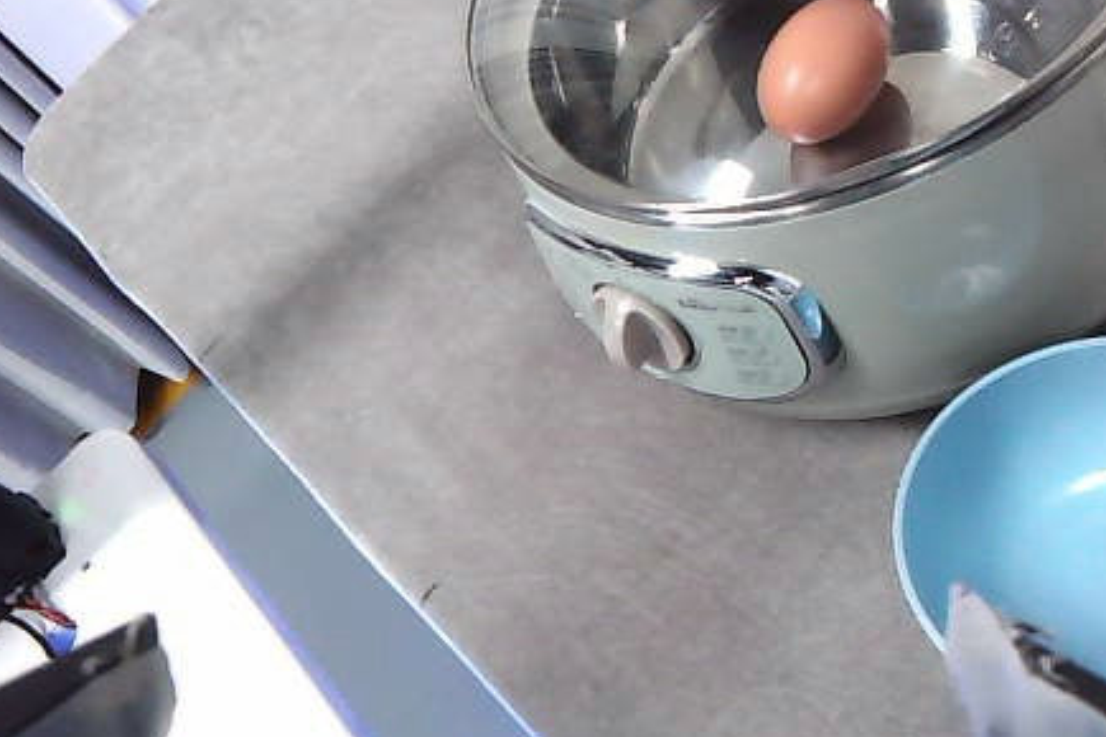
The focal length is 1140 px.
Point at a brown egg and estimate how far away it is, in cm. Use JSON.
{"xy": [822, 69], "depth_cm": 40.4}
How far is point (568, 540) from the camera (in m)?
0.456
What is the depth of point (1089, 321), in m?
0.371
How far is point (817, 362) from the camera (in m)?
0.356
